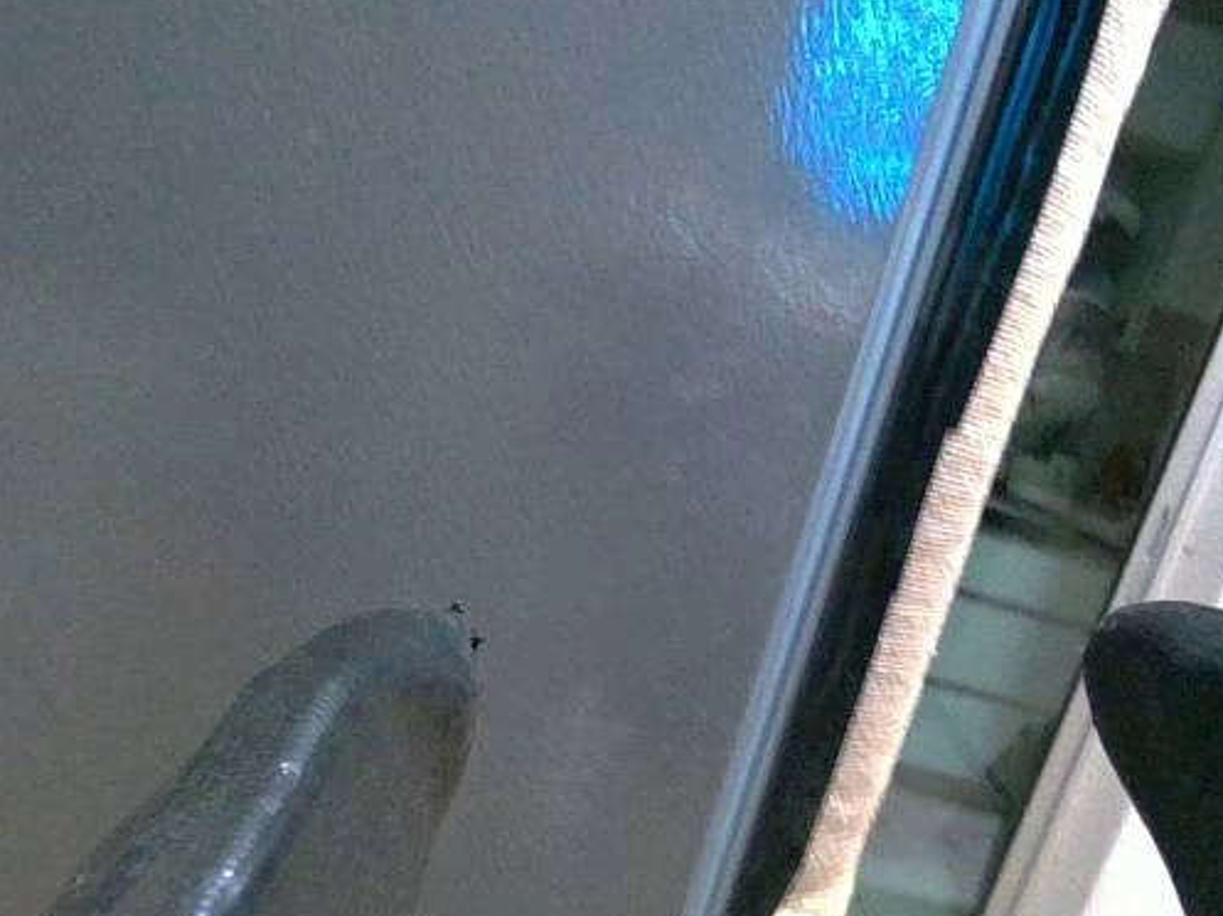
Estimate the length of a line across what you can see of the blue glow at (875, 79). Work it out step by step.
Actual span: about 3.5 cm
Edge pixels: (791, 52), (934, 98)
Span in pixels = sqrt((934 - 791)^2 + (98 - 52)^2) = 150 px
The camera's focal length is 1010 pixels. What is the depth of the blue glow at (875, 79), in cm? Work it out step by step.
Depth = focal length * actual span / span in pixels = 1010 * 3.5 / 150 = 23.6 cm
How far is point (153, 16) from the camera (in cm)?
21.5
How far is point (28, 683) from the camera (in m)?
0.250
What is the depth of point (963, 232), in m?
0.239
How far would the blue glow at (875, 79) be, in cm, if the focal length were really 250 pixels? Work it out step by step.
Depth = focal length * actual span / span in pixels = 250 * 3.5 / 150 = 5.8 cm
